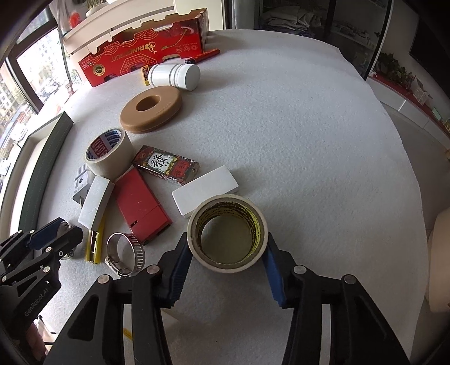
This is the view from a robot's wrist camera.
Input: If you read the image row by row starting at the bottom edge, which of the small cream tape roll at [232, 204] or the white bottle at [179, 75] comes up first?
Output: The small cream tape roll
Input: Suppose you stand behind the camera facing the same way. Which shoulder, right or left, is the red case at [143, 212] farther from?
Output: Right
